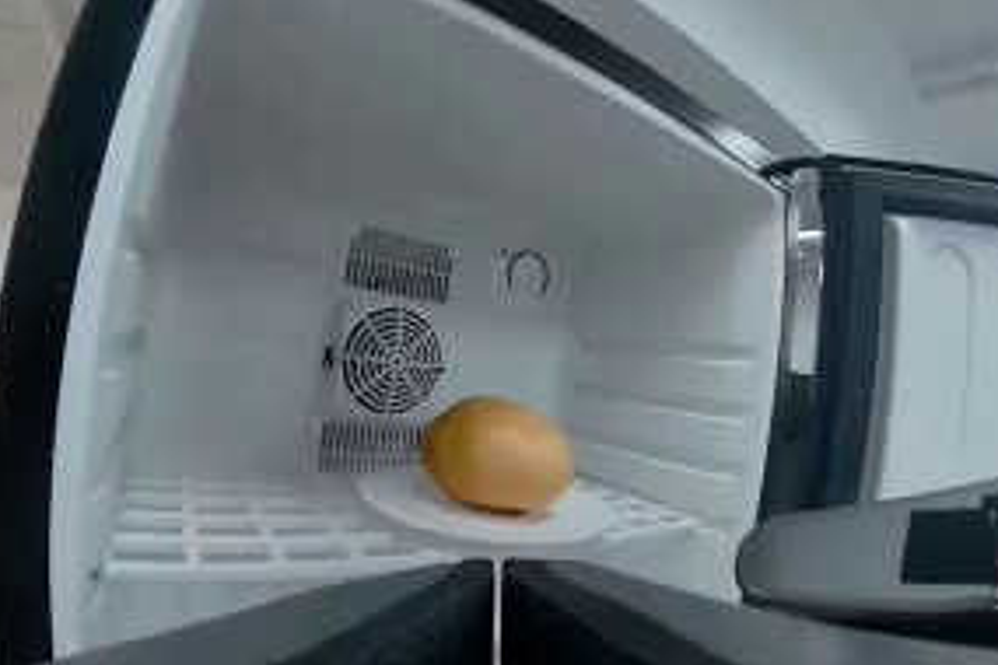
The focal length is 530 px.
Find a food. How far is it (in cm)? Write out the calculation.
Position in the image: (499, 456)
Edge pixels: (421, 456), (572, 456)
Apparent size = 572 − 421 = 151 px
Actual size ≈ 8.7 cm
Depth = focal length × actual size / apparent size = 530 × 8.7 / 151 = 30.5 cm
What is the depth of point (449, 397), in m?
0.432
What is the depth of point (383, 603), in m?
0.086
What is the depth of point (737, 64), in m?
1.581
